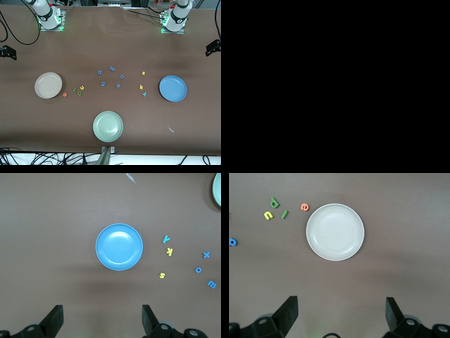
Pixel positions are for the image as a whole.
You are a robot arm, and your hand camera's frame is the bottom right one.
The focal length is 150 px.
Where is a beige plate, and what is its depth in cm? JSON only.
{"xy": [334, 231], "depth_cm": 53.2}
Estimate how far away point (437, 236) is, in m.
0.54
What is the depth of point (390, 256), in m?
0.56
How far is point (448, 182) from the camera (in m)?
0.50
